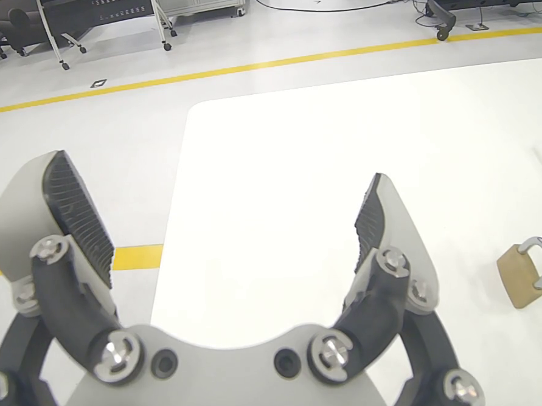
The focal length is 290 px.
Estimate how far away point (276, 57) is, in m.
2.15
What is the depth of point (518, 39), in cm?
180.1
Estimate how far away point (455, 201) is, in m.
0.31
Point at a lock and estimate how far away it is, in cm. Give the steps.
Location: (525, 273)
Opposite edges: (519, 244), (541, 295)
Size in the image = √((541 − 519)² + (295 − 244)²) = 56 px
Physical size ≈ 4.1 cm
Distance = focal length × physical size / size in the image = 290 × 4.1 / 56 = 21.2 cm
